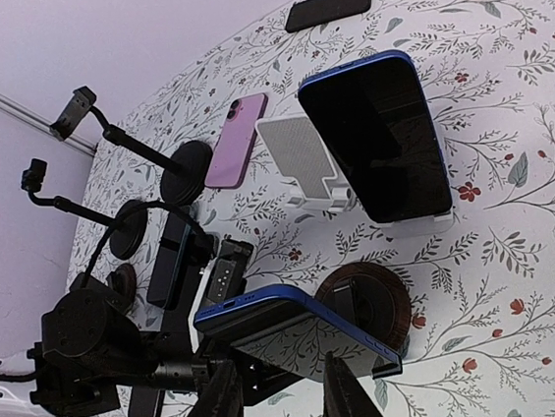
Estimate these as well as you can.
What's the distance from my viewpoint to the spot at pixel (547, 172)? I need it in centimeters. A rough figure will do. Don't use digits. Twenty-one centimetres.
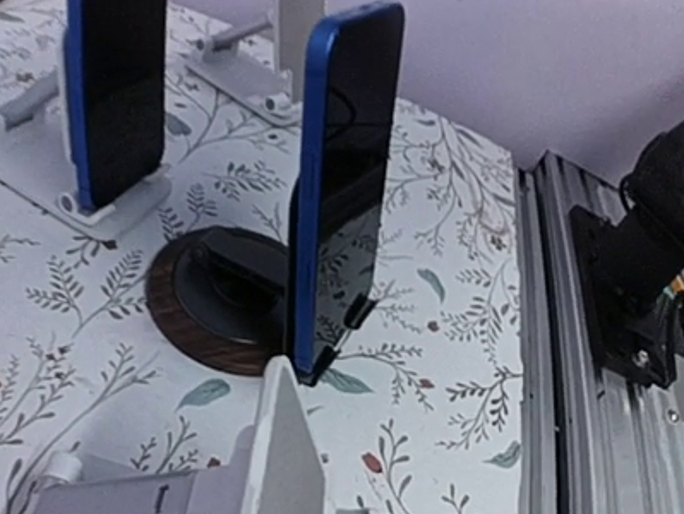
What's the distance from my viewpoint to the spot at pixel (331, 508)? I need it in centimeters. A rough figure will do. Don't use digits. Twenty-two centimetres.
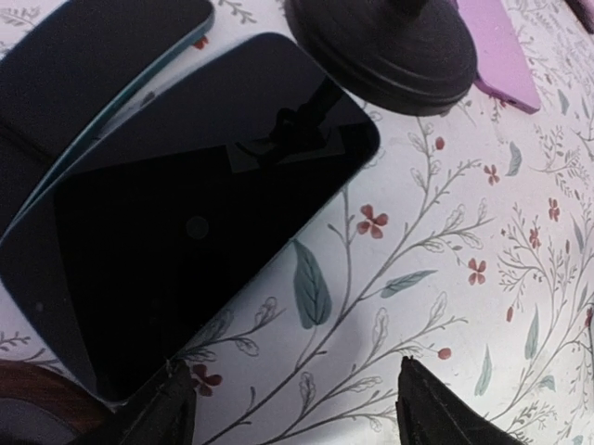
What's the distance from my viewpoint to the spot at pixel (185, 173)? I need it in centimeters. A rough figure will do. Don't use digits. Ten centimetres.
